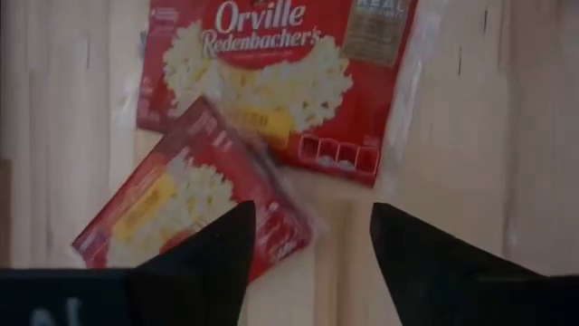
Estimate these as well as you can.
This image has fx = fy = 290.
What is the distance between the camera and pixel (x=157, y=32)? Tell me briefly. From where the picture was taken, pixel (x=157, y=32) is about 18.2 cm away.
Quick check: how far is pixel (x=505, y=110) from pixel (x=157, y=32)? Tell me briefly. The Euclidean distance from pixel (x=505, y=110) to pixel (x=157, y=32) measures 19.9 cm.
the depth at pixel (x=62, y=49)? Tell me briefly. From where the picture was taken, pixel (x=62, y=49) is about 23.3 cm away.
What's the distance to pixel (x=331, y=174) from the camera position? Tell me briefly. Seen from the camera, pixel (x=331, y=174) lies at a depth of 14.8 cm.
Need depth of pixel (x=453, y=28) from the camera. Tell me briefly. Measured from the camera, pixel (x=453, y=28) is 14.5 cm away.
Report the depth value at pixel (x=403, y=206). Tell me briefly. The z-distance from the camera to pixel (x=403, y=206) is 15.2 cm.
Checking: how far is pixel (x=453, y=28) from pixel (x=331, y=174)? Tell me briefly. The real-world distance between pixel (x=453, y=28) and pixel (x=331, y=174) is approximately 9.5 cm.
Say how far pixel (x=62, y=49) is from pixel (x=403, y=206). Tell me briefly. The real-world distance between pixel (x=62, y=49) and pixel (x=403, y=206) is approximately 28.0 cm.
